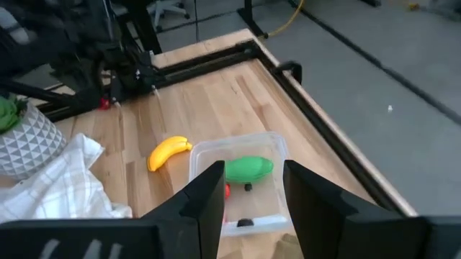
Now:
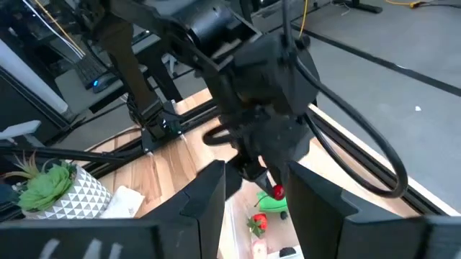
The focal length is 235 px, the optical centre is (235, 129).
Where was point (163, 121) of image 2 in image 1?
[137, 72]
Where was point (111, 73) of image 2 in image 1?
[84, 7]
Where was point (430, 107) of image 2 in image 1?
[401, 109]
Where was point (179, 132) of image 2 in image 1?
[153, 87]
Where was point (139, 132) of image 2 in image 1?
[108, 79]
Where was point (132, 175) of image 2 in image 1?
[94, 124]
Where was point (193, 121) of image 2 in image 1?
[171, 77]
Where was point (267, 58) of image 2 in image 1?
moved
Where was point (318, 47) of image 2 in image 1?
[311, 28]
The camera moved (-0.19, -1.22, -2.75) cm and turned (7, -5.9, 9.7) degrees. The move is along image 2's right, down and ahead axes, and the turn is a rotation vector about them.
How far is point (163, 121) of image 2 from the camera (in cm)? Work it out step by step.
In image 1: (137, 72)
Lens distortion: small
Corrected for the turn = (137, 72) rotated by (-7, 5.9, -9.7) degrees = (160, 117)
Shift in y = 117 − 121 = -4 px, too small to triangulate
Estimated depth ≈ 68.9 cm
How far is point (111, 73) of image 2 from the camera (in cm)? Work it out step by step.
In image 1: (84, 7)
Lens distortion: small
Corrected for the turn = (84, 7) rotated by (-7, 5.9, -9.7) degrees = (108, 69)
Shift in y = 69 − 73 = -4 px, too small to triangulate
Estimated depth ≈ 99.4 cm
